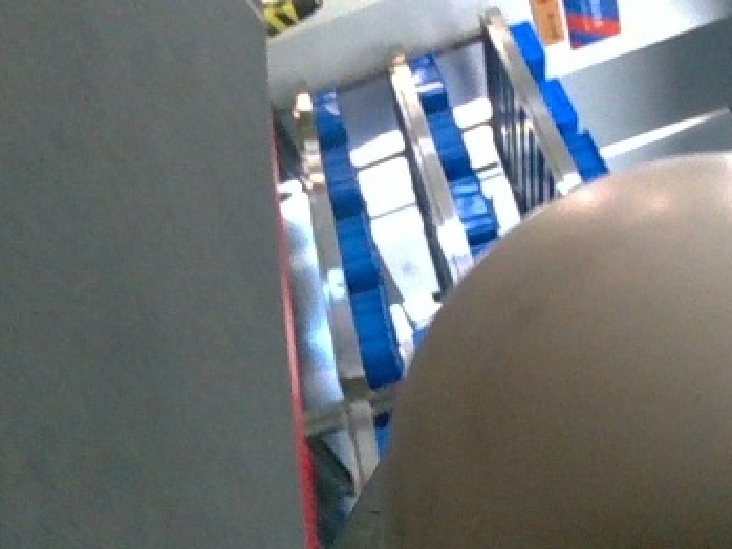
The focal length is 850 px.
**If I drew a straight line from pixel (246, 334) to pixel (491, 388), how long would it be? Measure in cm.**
68.4 centimetres

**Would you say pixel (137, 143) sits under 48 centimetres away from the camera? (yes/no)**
no

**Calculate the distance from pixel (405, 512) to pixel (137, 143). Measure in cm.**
58.9 centimetres

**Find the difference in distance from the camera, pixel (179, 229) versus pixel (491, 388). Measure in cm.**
58.6 centimetres

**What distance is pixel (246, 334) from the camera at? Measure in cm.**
74.3 centimetres

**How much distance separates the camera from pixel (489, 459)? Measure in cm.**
6.8 centimetres

